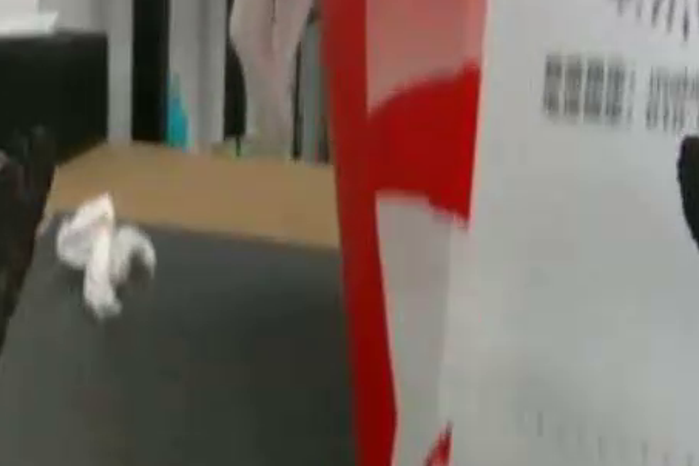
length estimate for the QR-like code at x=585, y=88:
0.8 in
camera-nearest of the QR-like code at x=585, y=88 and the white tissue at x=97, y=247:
The QR-like code
